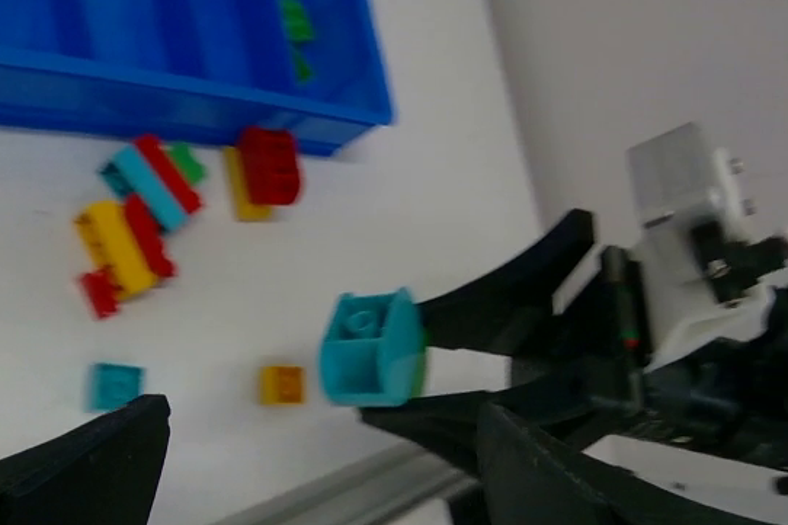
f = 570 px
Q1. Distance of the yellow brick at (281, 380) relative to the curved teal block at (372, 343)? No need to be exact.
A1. 9 inches.

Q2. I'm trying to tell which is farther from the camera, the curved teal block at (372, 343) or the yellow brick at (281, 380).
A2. The yellow brick.

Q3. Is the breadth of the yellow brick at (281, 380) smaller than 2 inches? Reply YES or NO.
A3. YES.

